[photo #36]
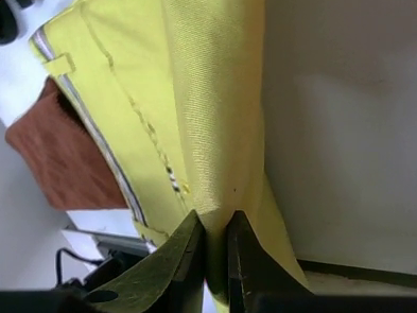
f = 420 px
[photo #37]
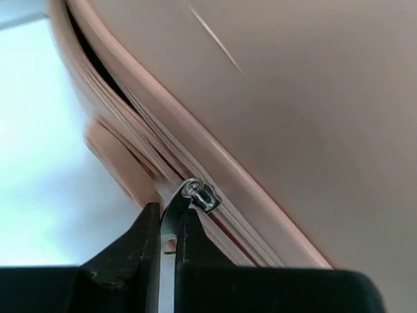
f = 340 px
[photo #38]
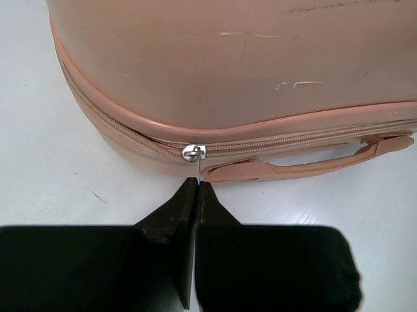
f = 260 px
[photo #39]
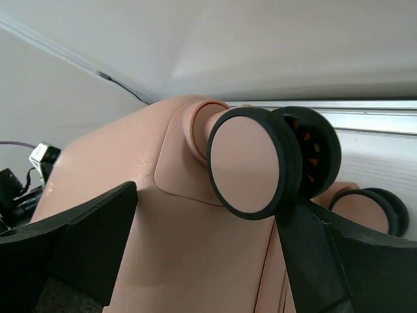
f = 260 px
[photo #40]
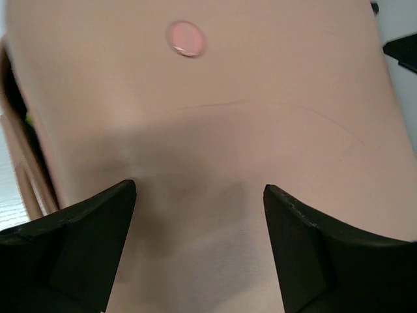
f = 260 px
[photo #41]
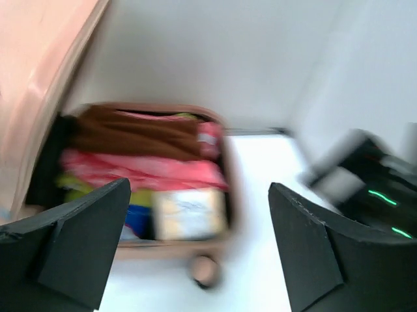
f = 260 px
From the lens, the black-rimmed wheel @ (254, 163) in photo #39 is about 11.1 centimetres away.
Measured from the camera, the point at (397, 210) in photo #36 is 20.1 centimetres away.
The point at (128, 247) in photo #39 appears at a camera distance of 14.5 centimetres.
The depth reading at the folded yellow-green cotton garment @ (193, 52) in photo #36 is 14.1 centimetres.
